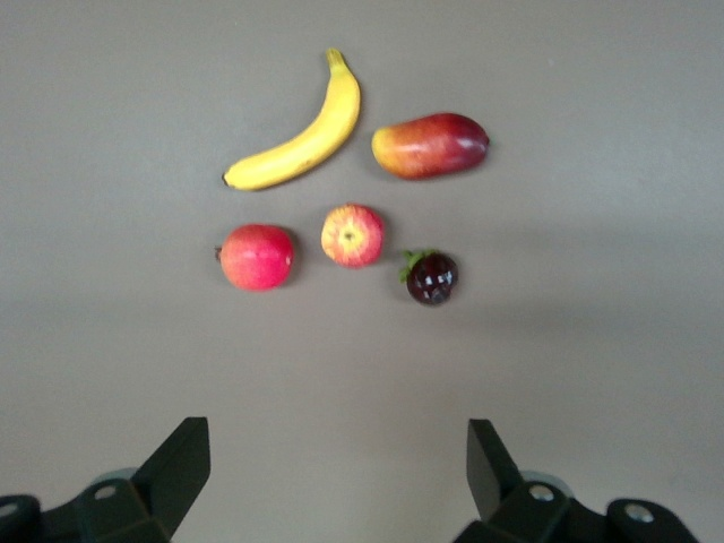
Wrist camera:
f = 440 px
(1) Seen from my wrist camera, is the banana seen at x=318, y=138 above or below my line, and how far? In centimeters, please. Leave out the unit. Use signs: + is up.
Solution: +18.2
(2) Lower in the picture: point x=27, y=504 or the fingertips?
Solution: point x=27, y=504
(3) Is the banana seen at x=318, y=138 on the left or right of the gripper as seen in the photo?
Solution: left
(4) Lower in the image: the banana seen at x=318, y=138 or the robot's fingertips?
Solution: the robot's fingertips
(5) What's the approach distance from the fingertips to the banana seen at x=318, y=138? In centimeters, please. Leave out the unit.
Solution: 32.0
